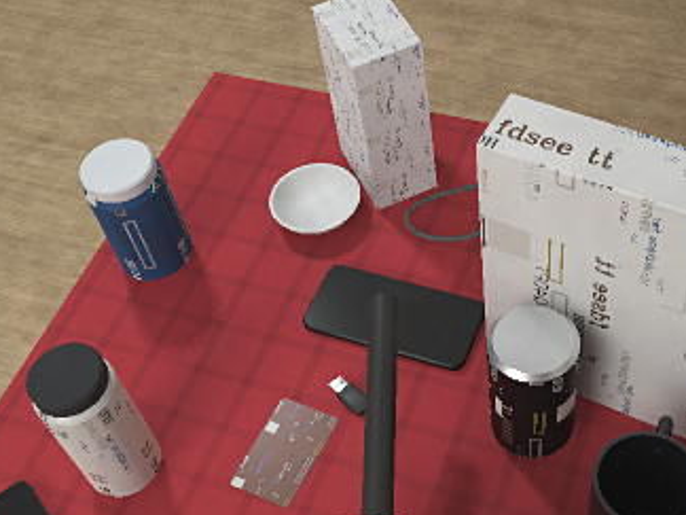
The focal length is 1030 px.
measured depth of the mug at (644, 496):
739 mm
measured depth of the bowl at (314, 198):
992 mm
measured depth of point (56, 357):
745 mm
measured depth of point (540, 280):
734 mm
